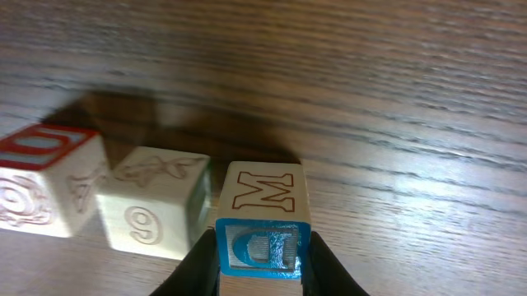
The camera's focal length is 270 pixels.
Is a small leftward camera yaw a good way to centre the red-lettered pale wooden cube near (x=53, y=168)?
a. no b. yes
b. yes
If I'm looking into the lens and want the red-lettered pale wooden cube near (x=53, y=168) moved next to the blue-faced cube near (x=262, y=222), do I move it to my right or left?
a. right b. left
b. left
